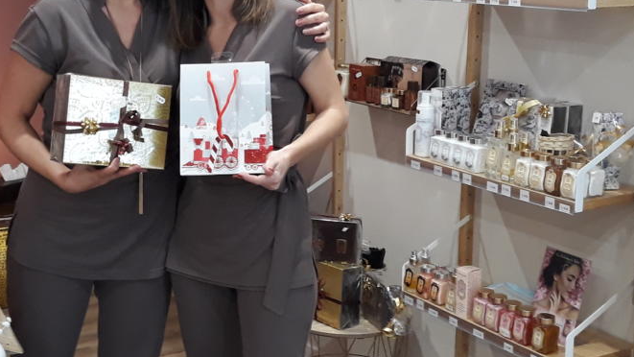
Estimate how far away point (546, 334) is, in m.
2.152
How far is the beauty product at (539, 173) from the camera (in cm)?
231.8
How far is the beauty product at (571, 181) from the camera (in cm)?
198.1
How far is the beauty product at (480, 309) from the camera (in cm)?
255.2
